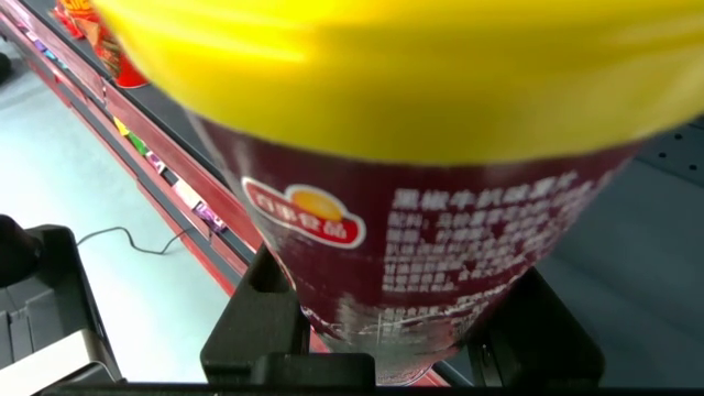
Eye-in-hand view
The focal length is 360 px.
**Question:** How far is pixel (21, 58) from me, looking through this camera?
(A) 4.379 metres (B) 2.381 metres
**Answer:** B

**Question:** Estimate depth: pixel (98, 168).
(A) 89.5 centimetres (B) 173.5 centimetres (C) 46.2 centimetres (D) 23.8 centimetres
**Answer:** B

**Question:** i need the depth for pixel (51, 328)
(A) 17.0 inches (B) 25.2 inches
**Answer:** A

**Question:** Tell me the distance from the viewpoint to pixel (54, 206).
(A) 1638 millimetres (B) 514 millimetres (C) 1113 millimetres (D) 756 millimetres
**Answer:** A

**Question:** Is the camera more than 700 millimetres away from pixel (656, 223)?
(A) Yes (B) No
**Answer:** B

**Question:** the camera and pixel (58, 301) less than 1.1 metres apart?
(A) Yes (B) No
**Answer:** A

